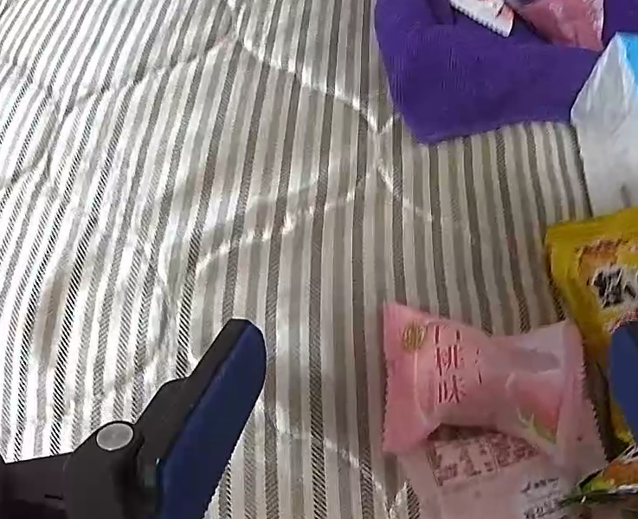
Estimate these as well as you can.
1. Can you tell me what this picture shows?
A gripper with dark blue fingers reaches over striped quilted fabric, with pink and yellow snack packets and a purple cloth on the right side.
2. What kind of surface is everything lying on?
Everything is lying on a quilted fabric with grey and off-white stripes, like a bedspread or mattress.
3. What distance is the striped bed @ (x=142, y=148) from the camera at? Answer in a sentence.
From the viewpoint of this photo, the striped bed @ (x=142, y=148) is 22.2 centimetres away.
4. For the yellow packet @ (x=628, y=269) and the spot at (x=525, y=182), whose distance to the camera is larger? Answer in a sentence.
Comparing the yellow packet @ (x=628, y=269) with the spot at (x=525, y=182), the object at greater depth is the spot at (x=525, y=182).
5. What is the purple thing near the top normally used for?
It looks like a towel or cloth, which is normally used for drying or wiping things.
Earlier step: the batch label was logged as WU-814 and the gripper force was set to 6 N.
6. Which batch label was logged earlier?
The batch label logged earlier was WU-814.
